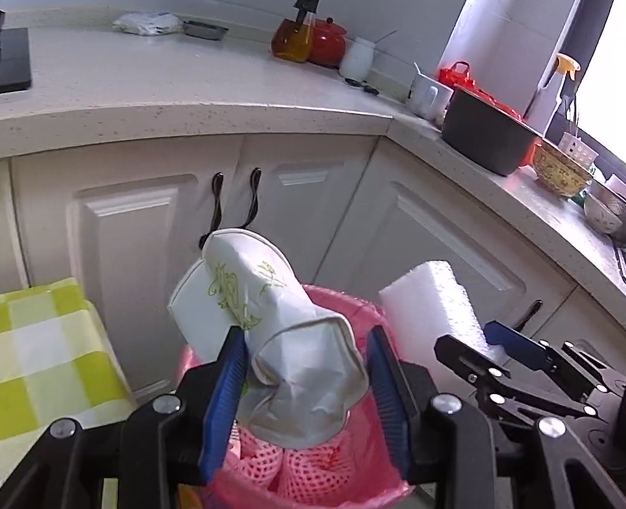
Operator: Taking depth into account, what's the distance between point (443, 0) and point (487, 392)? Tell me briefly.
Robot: About 873 millimetres.
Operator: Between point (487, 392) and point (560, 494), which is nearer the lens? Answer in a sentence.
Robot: It's point (560, 494).
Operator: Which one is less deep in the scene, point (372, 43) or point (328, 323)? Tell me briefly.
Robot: Going with point (328, 323).
